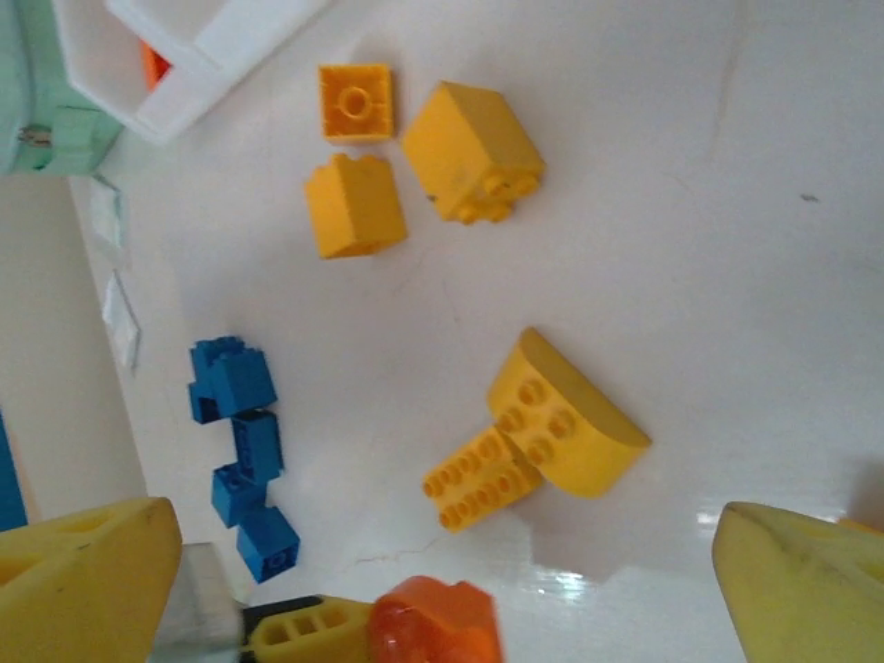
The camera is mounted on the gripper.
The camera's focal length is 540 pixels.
1. Could you tell me how far to the left or right the yellow lego @ [467, 148] is from the fingers? Use a full sentence.
The arm's lateral step to align the jaws with the yellow lego @ [467, 148] is 7 millimeters to the right.
2. If the jaws kept going straight ahead, would they pass within 30 millimeters of the yellow brick @ [572, 434]? Reply YES or NO.
NO
3. Along the gripper's pointing direction, would the yellow lego @ [467, 148] lie beyond a 260 millimeters advance? Reply YES or NO.
NO
4. Along the tool's pointing axis, how far past the tip is the yellow brick @ [572, 434]? Use a full sentence.
The approach-axis offset between the TCP and the yellow brick @ [572, 434] is 85 millimeters.
